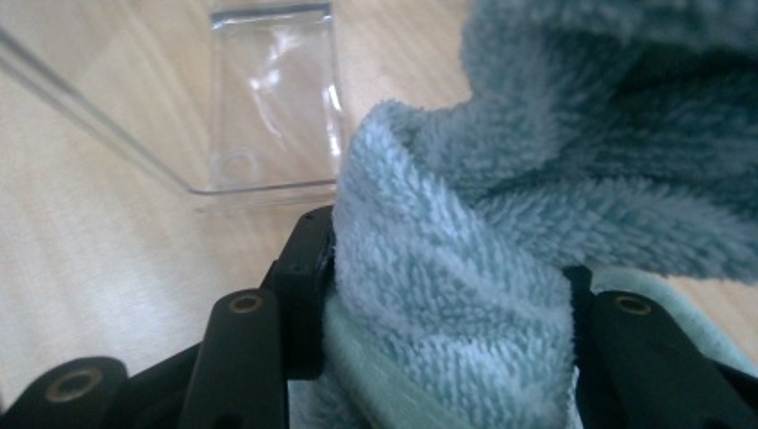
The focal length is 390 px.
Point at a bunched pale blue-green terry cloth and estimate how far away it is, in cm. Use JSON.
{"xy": [501, 179], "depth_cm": 6.0}
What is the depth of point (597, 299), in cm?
7.0
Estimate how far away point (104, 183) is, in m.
0.130
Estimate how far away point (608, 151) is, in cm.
5.3
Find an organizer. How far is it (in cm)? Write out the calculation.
Pixel: (269, 99)
Edges: (51, 105), (339, 102)
Span in the image = sqrt((339 - 51)^2 + (105 - 102)^2) = 288 px
Actual span: about 10.4 cm
Distance from the camera = focal length * actual span / span in the image = 390 * 10.4 / 288 = 14.1 cm
